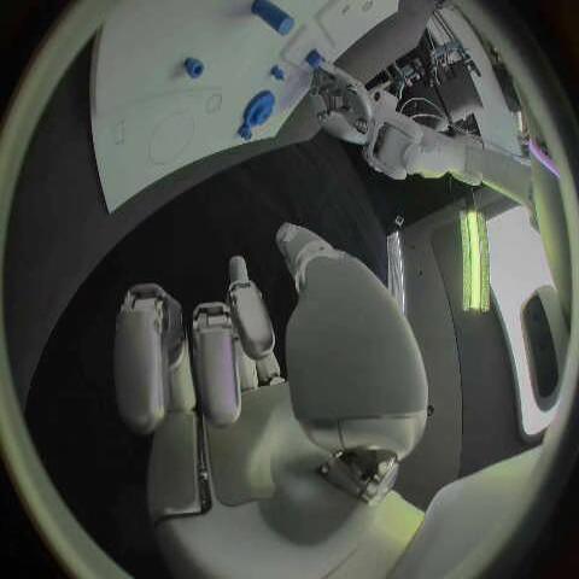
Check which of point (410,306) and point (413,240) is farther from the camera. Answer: Point (413,240) is the farther one.
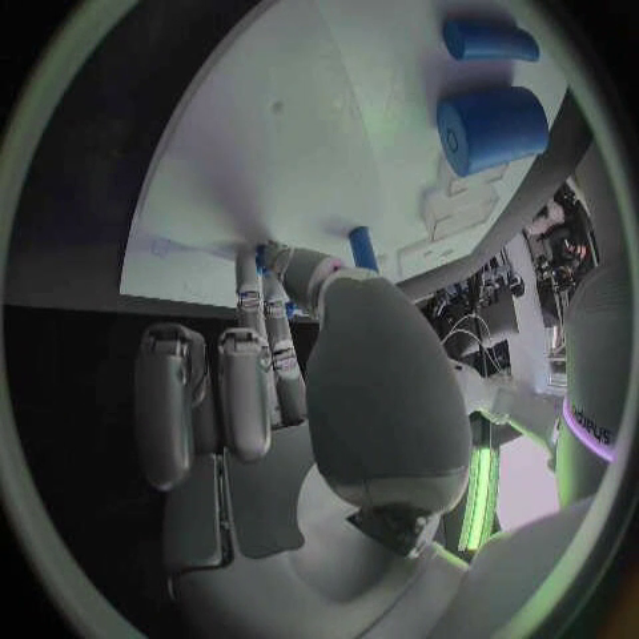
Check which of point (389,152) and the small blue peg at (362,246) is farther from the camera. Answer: The small blue peg at (362,246) is the farther one.
